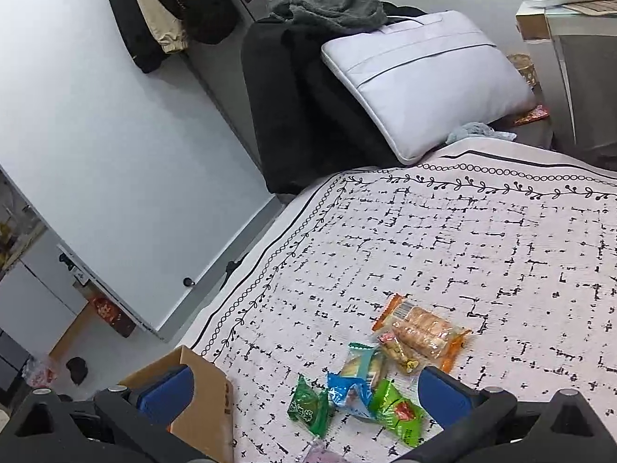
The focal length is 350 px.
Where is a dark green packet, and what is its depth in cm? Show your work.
Location: (309, 407)
Endpoints: (291, 399), (328, 411)
Span in pixels = √((328 − 291)² + (411 − 399)²) = 39 px
Real span ≈ 4.0 cm
Depth = focal length × real span / span in pixels = 350 × 4.0 / 39 = 35.9 cm
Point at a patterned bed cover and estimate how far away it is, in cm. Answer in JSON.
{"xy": [543, 252], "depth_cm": 31.7}
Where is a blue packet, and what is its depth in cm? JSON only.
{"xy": [350, 394], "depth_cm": 29.2}
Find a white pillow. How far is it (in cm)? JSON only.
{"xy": [429, 75], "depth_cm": 52.0}
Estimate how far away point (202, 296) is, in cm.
156.2
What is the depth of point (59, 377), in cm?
185.9
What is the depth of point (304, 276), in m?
0.519
